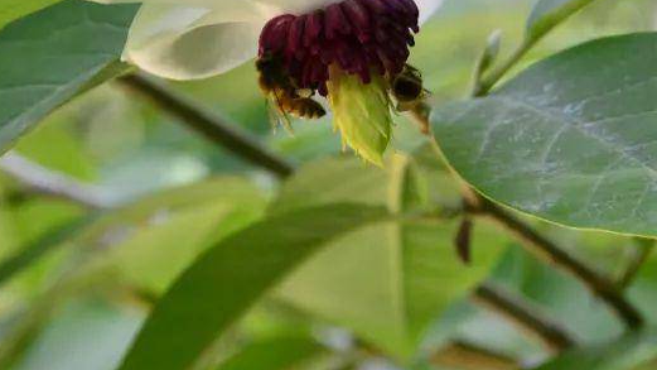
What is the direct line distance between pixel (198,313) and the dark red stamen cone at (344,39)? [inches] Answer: About 4.3 in, straight-line.
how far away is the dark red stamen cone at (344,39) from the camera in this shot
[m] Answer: About 0.300 m.
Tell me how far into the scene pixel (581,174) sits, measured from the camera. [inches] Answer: Around 11.0 in.
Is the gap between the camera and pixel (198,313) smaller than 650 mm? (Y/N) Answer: Y
